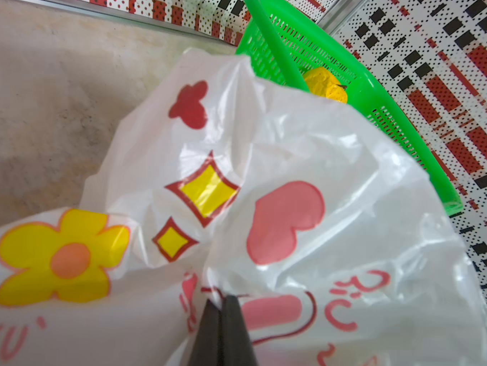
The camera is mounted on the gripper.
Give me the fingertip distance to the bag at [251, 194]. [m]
0.044 m

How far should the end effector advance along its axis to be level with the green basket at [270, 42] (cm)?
16.1 cm

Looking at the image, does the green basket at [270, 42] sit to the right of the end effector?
Yes

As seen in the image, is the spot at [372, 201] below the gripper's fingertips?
No

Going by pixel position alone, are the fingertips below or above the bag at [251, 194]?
Below

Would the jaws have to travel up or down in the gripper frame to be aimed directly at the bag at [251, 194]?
Up

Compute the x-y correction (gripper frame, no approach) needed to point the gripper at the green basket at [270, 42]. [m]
Right: 0.042 m, up: 0.087 m

